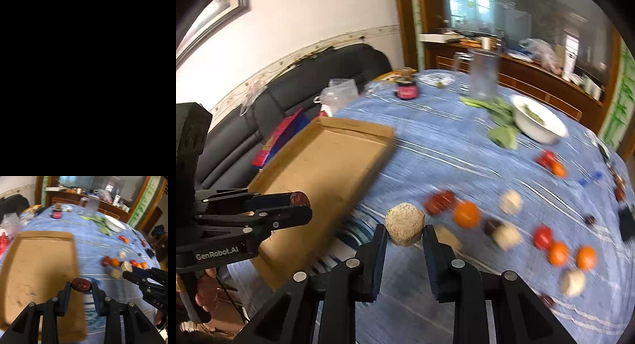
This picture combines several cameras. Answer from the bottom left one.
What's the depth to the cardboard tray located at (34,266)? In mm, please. 187 mm.
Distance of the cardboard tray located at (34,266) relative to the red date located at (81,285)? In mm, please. 154 mm.
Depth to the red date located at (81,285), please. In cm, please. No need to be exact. 11 cm.
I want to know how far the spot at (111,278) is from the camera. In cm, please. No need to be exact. 24 cm.
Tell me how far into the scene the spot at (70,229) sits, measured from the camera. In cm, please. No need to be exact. 33 cm.
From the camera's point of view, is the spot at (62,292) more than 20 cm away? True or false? False.
